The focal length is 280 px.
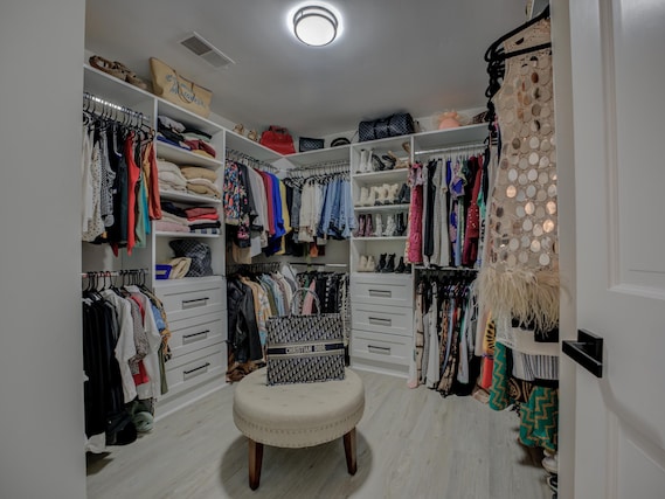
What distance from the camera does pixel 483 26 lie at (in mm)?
1662

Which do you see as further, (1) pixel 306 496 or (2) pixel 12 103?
(1) pixel 306 496

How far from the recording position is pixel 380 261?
2890 millimetres

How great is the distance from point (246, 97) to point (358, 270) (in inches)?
74.6

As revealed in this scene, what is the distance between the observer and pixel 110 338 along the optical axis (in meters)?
1.61

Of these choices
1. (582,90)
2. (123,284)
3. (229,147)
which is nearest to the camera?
(582,90)

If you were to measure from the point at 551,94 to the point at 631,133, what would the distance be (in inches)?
19.0

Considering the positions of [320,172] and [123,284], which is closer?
[123,284]

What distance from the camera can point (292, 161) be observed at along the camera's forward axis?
3352 millimetres

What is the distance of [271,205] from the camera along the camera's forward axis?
9.15 feet

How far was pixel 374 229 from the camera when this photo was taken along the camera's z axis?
2.90m

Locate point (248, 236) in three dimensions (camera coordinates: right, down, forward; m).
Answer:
(-0.73, -0.11, 2.54)

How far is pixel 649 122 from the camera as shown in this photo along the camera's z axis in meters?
0.40

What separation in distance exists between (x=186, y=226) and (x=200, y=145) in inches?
26.6

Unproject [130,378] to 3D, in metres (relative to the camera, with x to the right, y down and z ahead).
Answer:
(-1.13, 0.72, 1.65)

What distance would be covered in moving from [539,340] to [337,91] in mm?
2346

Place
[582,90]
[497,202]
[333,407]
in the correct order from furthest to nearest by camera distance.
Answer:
[333,407] → [497,202] → [582,90]

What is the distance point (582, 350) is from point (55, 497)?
1.11 meters

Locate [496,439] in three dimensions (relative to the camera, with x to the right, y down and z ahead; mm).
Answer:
(986, 1143, 1662)

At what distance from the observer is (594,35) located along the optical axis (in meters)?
0.52

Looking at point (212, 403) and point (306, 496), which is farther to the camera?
point (212, 403)

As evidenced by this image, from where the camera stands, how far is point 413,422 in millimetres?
1876

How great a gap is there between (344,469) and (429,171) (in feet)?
7.20
